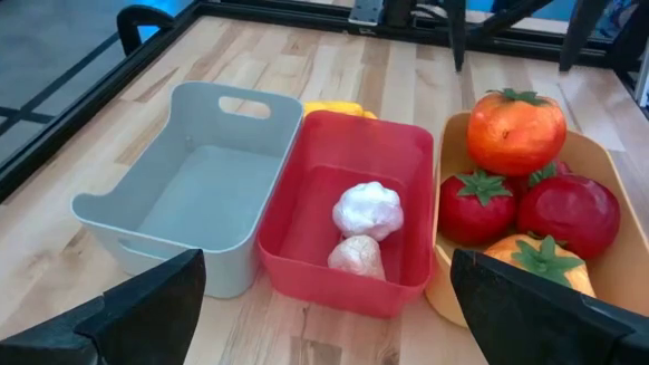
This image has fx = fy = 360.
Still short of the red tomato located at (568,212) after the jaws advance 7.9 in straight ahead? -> no
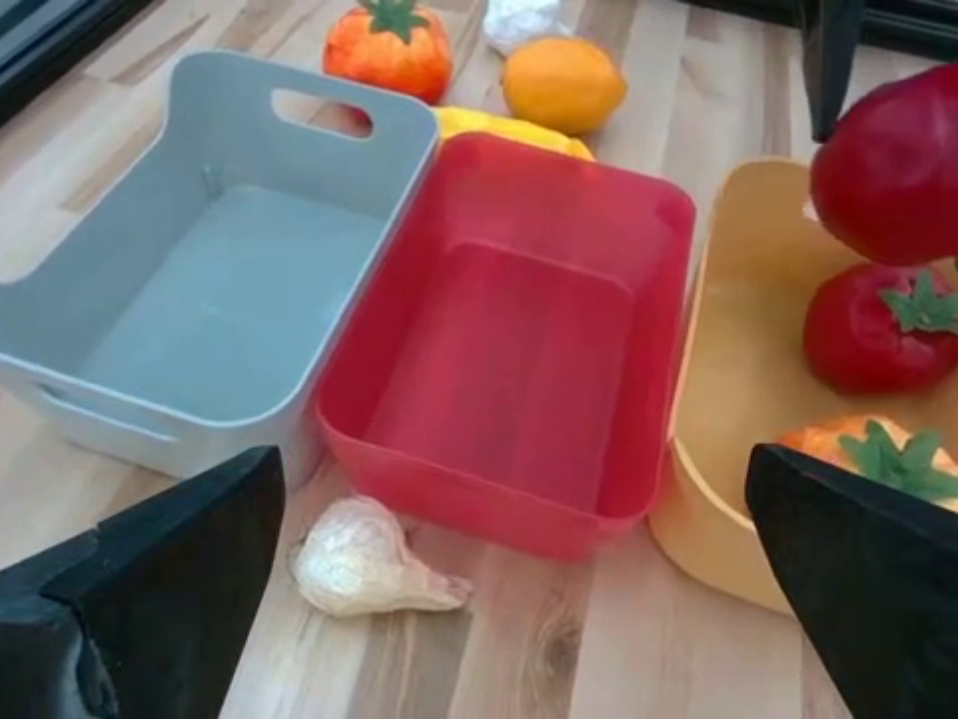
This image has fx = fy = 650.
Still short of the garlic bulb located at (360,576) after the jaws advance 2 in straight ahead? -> yes
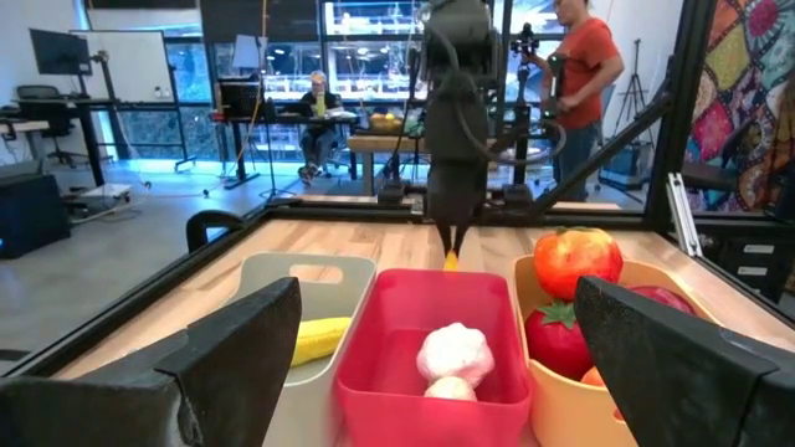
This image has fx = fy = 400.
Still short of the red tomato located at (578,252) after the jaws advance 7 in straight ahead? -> yes
